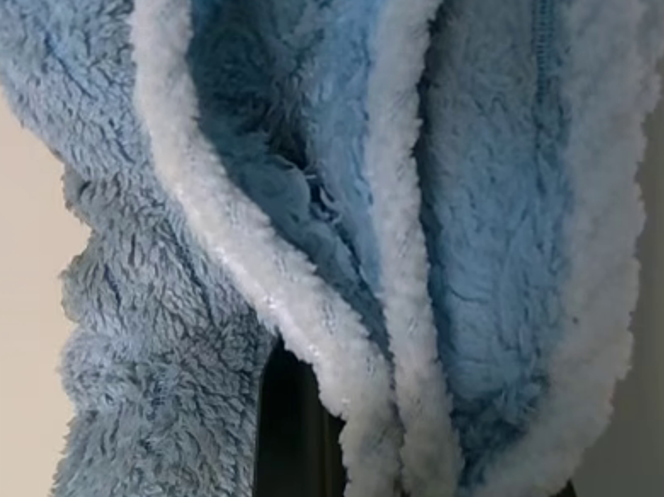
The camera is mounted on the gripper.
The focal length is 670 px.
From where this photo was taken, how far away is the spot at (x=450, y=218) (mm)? 97 mm
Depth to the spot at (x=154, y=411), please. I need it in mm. 113 mm
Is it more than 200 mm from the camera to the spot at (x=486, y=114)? No
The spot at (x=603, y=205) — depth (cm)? 9.4 cm
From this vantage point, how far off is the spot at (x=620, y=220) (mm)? 94 mm
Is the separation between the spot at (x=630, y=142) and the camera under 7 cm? No
